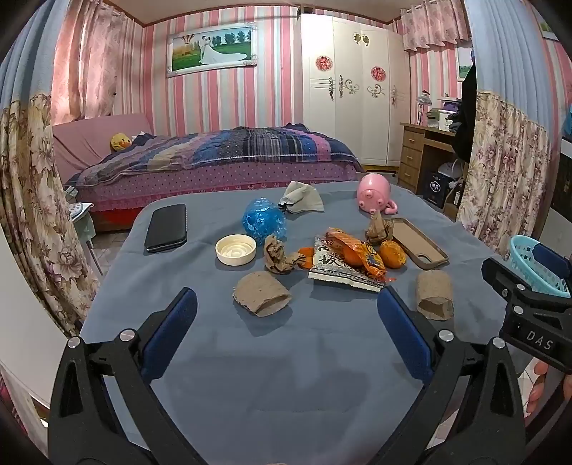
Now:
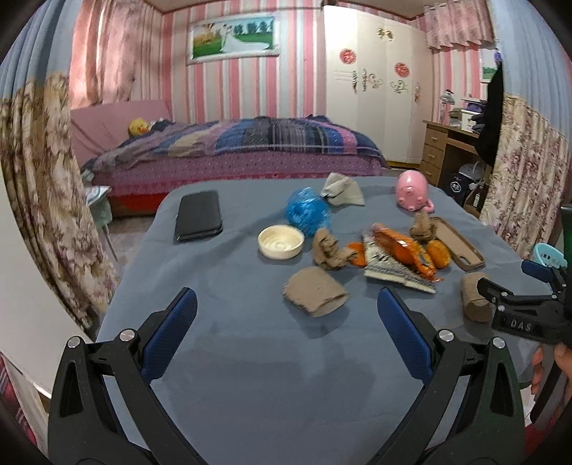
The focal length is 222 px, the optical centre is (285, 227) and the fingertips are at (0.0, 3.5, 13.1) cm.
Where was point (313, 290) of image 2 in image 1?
[255, 292]
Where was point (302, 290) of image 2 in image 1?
[246, 292]
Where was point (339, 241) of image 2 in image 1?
[284, 246]
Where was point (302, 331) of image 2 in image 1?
[248, 330]
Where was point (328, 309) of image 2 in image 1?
[272, 310]
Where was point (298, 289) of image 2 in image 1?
[243, 291]
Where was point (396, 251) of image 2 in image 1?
[345, 254]
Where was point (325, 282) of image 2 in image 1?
[269, 285]
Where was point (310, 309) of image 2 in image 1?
[252, 309]
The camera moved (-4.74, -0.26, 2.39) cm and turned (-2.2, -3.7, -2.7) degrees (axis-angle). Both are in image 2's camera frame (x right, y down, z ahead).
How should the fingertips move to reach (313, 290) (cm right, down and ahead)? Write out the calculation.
Same point in image 1: (255, 292)
Lens distortion: small
With the camera's turn undone = (255, 292) rotated by (2.2, 3.7, 2.7) degrees = (267, 281)
Parallax in x = 267 - 313 = -46 px
Pixels from centre = 267 - 285 = -18 px
Depth = (focal length * move right - pixels from centre * move ahead) / parallax = (222 * (-4.74) - (-18) * 2.39) / (-46) = (-1052.28 - (-43.02)) / (-46) = -1009.26 / (-46) = 21.9 cm
Right of the camera: about 2.9 cm
Down from the camera: about 6.5 cm
From the fingertips = (right, down, depth) - fingertips = (2.9, 6.5, 21.9) - (0.0, 3.5, 13.1) = (2.9, 3.0, 8.8) cm
Between the fingers? no
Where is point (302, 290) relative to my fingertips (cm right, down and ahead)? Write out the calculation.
Same point in image 1: (246, 292)
Lens distortion: small
With the camera's turn undone = (246, 292) rotated by (2.2, 3.7, 2.7) degrees = (258, 281)
Parallax in x = 258 - 302 = -44 px
Pixels from centre = 258 - 285 = -27 px
Depth = (focal length * move right - pixels from centre * move ahead) / parallax = (222 * (-4.74) - (-27) * 2.39) / (-44) = (-1052.28 - (-64.53)) / (-44) = -987.75 / (-44) = 22.4 cm
Right of the camera: about 1.8 cm
Down from the camera: about 6.5 cm
From the fingertips = (right, down, depth) - fingertips = (1.8, 6.5, 22.4) - (0.0, 3.5, 13.1) = (1.8, 3.0, 9.3) cm
Between the fingers? no
